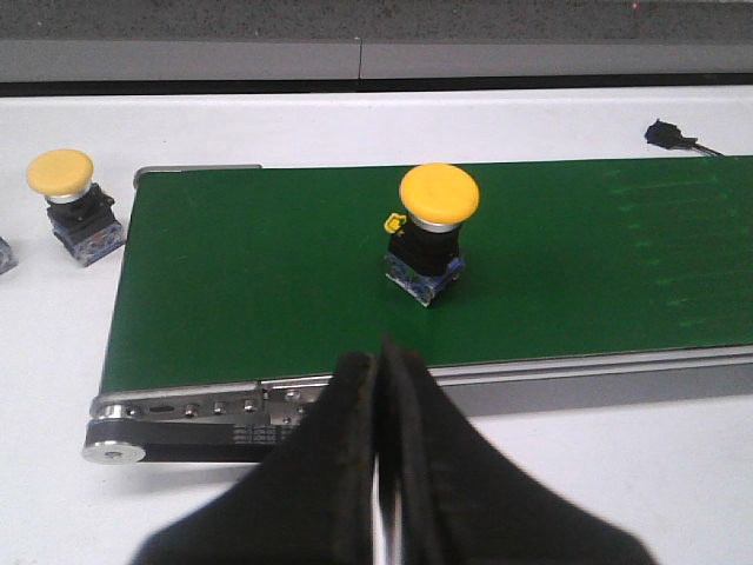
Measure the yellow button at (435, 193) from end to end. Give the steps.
True size: about 3.7 cm
Opposite edges: (400, 193), (478, 193)
Size in pixels = 478 - 400 = 78 px
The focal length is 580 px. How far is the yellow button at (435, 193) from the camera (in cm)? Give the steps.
Depth = focal length * true size / size in pixels = 580 * 3.7 / 78 = 27.5 cm
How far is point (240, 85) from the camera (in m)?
0.530
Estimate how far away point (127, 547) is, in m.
0.300
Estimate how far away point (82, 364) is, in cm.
35.8
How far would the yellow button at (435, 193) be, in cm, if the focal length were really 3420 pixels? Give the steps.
Depth = focal length * true size / size in pixels = 3420 * 3.7 / 78 = 162.2 cm
